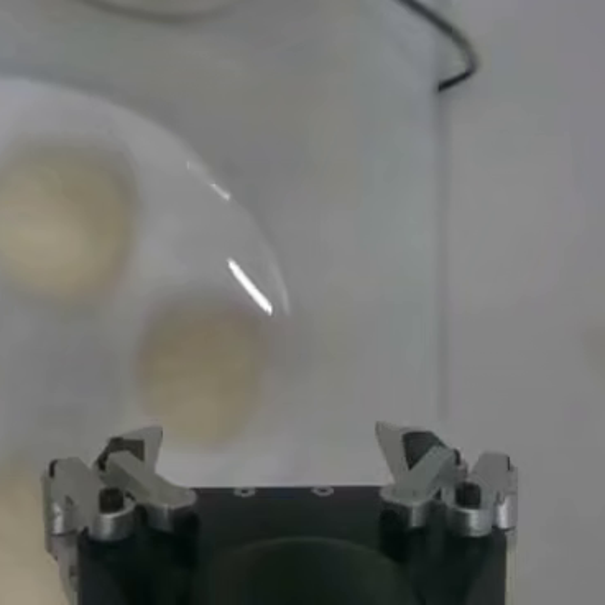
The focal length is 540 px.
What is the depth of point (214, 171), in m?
0.365
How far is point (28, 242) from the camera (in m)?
0.294
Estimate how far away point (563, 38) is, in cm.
41.8
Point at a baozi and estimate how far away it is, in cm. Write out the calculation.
Location: (203, 365)
Opposite edges: (202, 298), (202, 446)
Apparent size = 446 - 298 = 148 px
Physical size ≈ 9.4 cm
Depth = focal length * physical size / apparent size = 540 * 9.4 / 148 = 34.3 cm
